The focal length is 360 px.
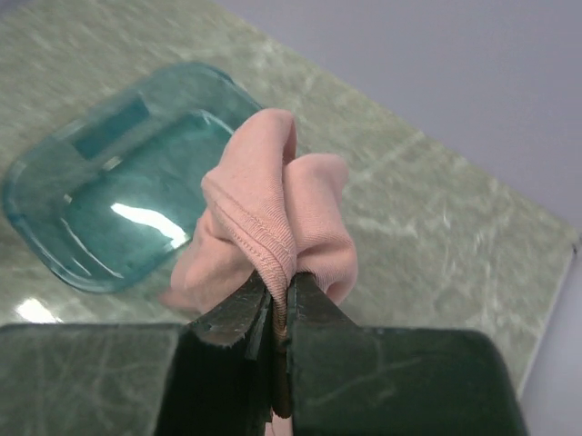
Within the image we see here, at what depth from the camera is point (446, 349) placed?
32mm

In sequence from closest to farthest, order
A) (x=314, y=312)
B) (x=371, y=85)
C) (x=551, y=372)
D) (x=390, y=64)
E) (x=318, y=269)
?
(x=314, y=312) < (x=318, y=269) < (x=551, y=372) < (x=390, y=64) < (x=371, y=85)

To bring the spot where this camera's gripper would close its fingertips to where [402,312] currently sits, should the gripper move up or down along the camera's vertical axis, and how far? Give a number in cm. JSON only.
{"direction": "down", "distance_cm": 12.5}

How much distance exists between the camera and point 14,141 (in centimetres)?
57.6

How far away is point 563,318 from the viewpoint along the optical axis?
56.0 cm

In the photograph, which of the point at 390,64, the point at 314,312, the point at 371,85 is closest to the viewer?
the point at 314,312

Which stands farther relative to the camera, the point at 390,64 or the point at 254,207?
the point at 390,64

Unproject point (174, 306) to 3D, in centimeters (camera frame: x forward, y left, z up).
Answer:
(49.7, 17.2, -12.6)

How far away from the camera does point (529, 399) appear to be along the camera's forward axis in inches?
19.89

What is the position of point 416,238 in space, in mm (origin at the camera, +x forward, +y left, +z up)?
(585, -194, -36)

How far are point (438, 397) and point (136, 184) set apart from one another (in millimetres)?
606

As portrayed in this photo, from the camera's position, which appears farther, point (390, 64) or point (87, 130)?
point (390, 64)

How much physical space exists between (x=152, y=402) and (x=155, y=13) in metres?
0.855

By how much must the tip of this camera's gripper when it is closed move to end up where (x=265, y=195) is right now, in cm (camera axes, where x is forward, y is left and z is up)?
(-1.4, 0.7, 2.6)

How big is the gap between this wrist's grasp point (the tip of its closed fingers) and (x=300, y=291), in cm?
5.0

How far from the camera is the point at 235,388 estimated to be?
0.057 metres

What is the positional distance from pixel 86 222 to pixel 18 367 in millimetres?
584

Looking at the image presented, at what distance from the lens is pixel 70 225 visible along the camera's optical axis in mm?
533

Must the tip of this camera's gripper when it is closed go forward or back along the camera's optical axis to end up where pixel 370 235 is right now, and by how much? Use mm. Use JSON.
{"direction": "forward", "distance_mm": 429}

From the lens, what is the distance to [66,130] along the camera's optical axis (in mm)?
500

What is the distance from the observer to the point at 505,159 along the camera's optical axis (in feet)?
2.019

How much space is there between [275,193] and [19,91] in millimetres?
702

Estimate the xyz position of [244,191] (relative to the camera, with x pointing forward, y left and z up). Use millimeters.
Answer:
(140, 21, 10)

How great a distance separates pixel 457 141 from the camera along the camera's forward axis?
646 millimetres

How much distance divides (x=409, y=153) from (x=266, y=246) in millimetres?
585

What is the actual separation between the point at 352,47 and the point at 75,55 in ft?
1.673

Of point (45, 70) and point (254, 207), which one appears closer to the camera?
point (254, 207)
